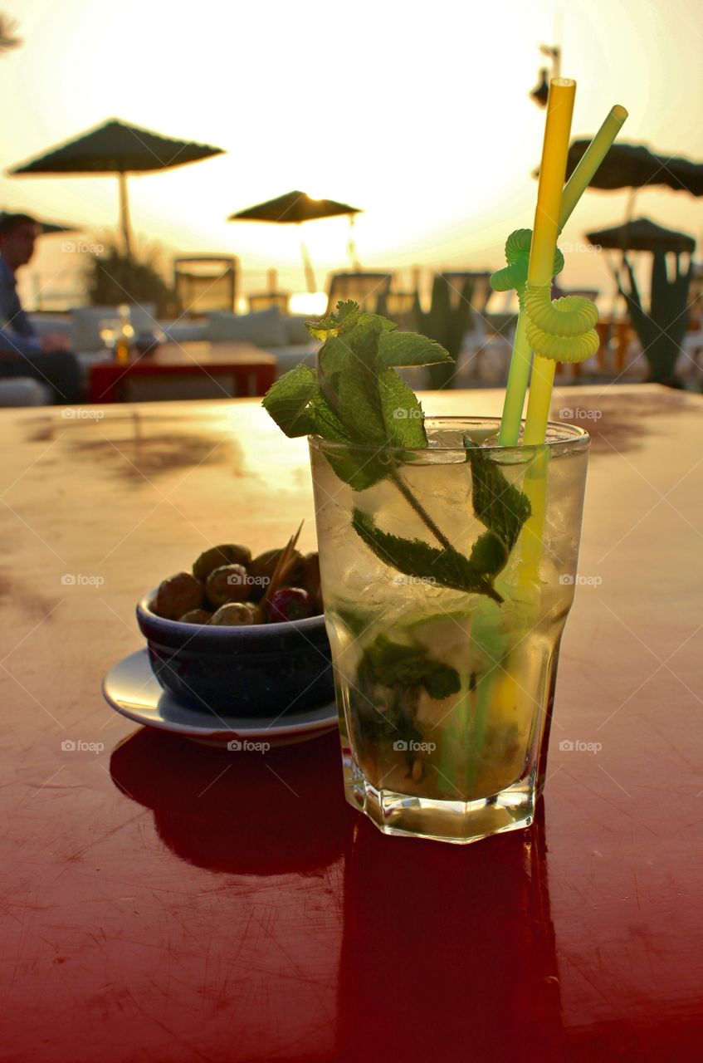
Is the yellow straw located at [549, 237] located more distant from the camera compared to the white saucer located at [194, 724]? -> no
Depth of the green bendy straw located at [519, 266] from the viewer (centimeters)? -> 45.8 cm
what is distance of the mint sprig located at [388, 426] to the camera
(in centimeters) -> 45.2 cm
